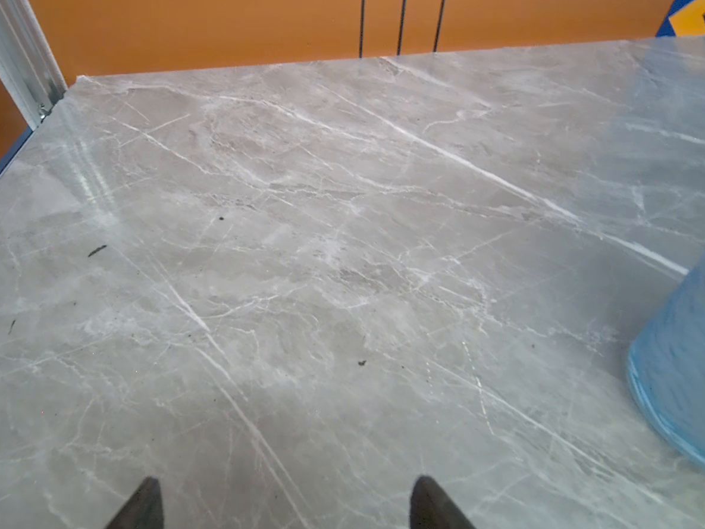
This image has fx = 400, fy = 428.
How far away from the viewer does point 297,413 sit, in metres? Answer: 0.171 m or so.
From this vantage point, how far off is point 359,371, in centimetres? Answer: Depth: 18.5 cm.
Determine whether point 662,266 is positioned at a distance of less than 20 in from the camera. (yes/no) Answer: yes
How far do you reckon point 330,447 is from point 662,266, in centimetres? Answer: Straight line: 19.2 cm.
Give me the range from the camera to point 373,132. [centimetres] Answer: About 30.9 cm from the camera.
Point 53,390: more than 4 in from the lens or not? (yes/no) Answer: yes
